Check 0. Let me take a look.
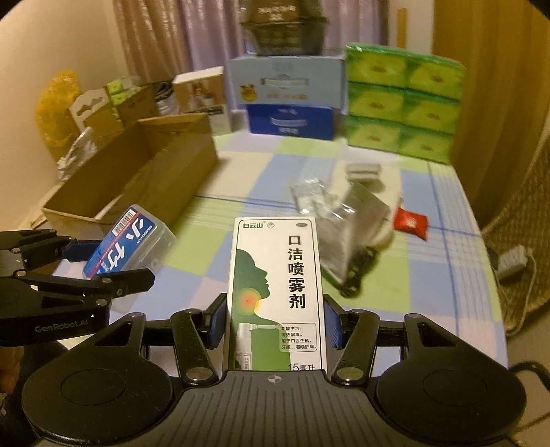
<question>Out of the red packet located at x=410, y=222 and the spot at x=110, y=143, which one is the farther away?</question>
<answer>spot at x=110, y=143</answer>
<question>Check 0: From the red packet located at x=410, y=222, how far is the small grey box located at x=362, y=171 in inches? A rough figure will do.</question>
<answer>5</answer>
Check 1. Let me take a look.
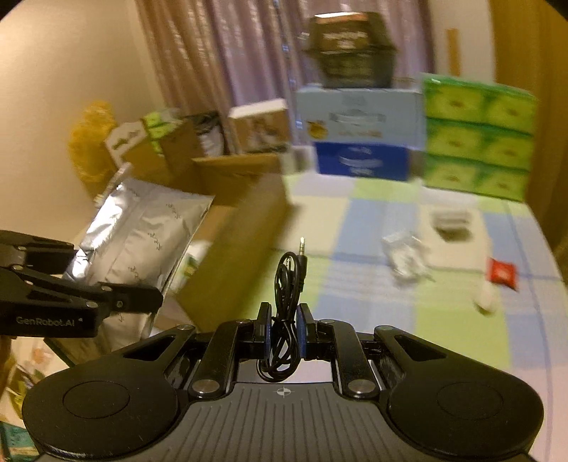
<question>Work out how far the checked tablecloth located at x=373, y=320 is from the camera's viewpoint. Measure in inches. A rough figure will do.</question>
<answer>13</answer>
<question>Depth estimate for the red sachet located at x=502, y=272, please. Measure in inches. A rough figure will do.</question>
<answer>12</answer>
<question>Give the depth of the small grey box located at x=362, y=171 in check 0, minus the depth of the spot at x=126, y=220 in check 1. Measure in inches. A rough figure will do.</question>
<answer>10</answer>
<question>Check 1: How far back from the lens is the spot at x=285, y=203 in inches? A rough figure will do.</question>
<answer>21</answer>
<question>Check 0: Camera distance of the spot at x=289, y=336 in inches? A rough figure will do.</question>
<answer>5</answer>
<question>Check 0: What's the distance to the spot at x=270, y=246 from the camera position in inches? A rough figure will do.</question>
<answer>6</answer>
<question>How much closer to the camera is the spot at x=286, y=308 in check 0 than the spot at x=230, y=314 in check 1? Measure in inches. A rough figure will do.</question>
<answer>10</answer>
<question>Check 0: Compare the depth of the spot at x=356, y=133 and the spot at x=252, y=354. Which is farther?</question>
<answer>spot at x=356, y=133</answer>
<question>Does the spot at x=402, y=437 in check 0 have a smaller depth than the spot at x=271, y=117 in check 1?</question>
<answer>yes</answer>
